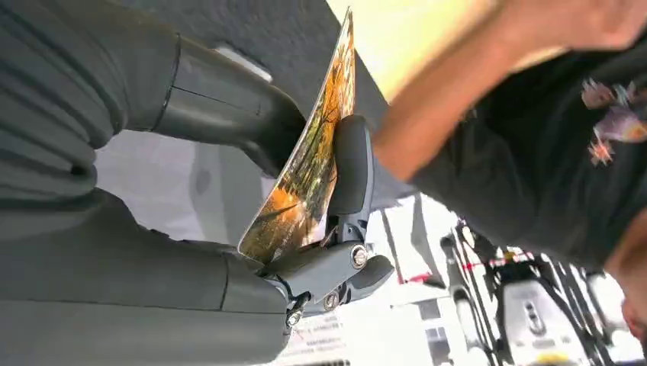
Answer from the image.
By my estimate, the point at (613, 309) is 4.2 feet from the camera.
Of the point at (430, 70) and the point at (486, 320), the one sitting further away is the point at (486, 320).
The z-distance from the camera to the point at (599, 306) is 4.3 feet.
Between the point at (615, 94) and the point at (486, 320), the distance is 4.0 feet.
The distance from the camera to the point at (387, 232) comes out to 11.4 feet.
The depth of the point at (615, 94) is 1.9 feet.
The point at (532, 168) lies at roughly 1.9 feet from the camera.
